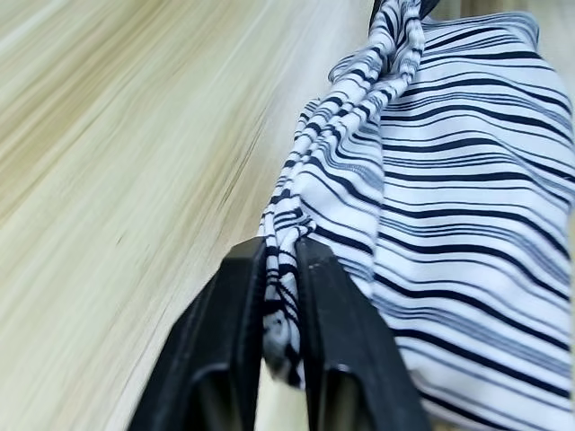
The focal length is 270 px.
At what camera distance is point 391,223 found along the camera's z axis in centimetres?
12.9

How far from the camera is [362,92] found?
0.135 metres

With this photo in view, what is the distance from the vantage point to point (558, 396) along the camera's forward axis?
9.5 cm

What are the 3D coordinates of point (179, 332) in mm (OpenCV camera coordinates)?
(-24, 23, 60)

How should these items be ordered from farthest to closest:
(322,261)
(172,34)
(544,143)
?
(172,34) > (544,143) > (322,261)

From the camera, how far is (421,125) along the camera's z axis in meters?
0.157

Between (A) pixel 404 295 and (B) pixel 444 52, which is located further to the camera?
(B) pixel 444 52

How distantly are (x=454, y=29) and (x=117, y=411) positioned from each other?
29.4 centimetres

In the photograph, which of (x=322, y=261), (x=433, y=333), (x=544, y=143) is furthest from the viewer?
(x=544, y=143)

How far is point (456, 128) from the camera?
0.150 meters

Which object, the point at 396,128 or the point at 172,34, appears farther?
the point at 172,34

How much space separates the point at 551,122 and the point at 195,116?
0.215 meters

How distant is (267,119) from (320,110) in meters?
0.065

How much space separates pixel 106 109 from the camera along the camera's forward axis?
0.194 metres

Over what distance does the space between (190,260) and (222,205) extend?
3.6cm

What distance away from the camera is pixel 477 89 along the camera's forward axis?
0.533ft

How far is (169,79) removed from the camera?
0.209 meters

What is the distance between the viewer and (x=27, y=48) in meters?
0.229

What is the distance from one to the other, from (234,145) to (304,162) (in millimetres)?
77

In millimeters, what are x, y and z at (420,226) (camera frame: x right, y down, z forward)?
(61, -2, 127)

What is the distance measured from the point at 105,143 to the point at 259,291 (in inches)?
6.84

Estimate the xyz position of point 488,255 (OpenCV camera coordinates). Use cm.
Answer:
(8.3, 1.0, 11.4)
